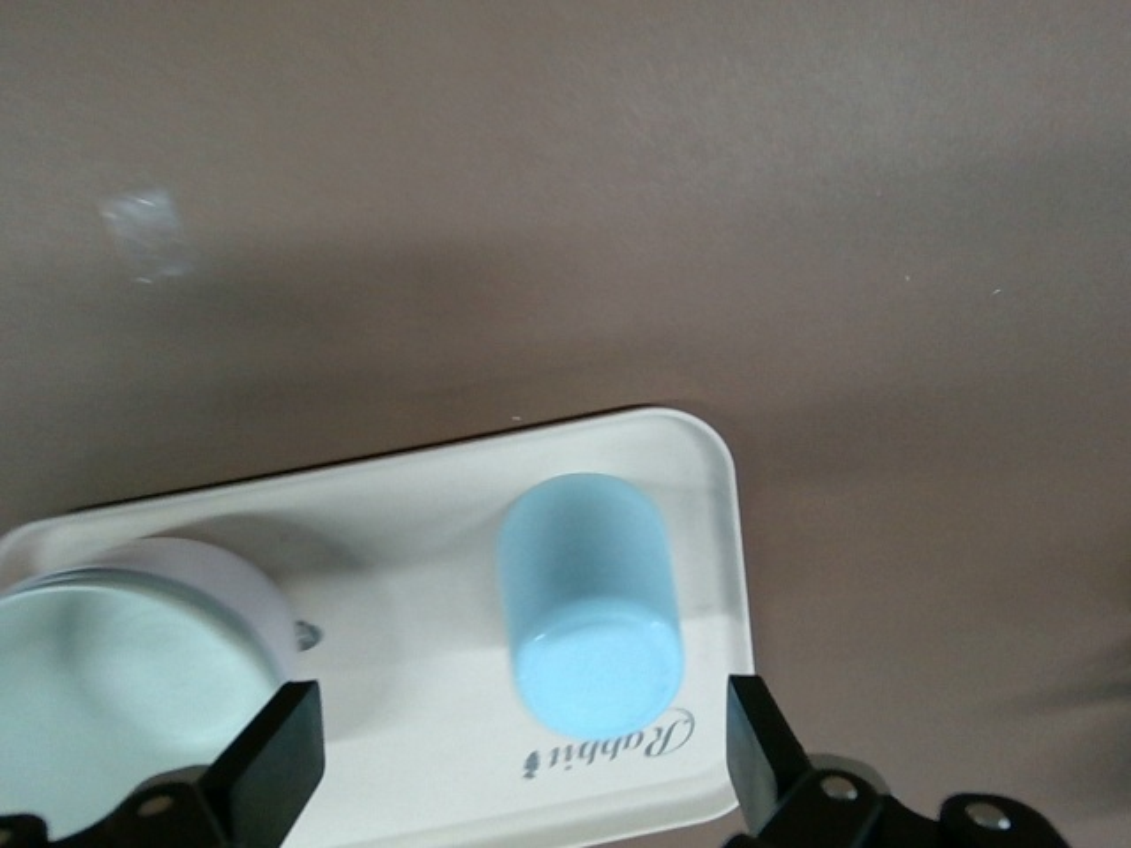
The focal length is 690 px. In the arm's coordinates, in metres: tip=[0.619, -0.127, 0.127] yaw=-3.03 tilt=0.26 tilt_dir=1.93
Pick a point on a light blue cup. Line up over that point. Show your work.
Light blue cup: at (587, 587)
Where the gripper would land: (526, 478)
Offset right in the image: about 0.019 m
Offset up in the image: about -0.006 m
Image right, in the arm's axes = (cos(yaw), sin(yaw)) = (cos(-3.03), sin(-3.03)) = (-0.994, -0.111)
Image up, in the arm's axes = (-sin(yaw), cos(yaw)) = (0.111, -0.994)
Move = offset right * image right + offset up * image up = 0.019 * (-0.994, -0.111) + (-0.006) * (0.111, -0.994) = (-0.020, 0.004) m
New position = tip + move = (0.619, -0.127) + (-0.020, 0.004) = (0.599, -0.123) m
Length of the move = sqrt((-0.020)^2 + 0.004^2) = 0.02040 m
Lined up before the move (within 0.02 m)? 0.02040 >= 0.02, so no
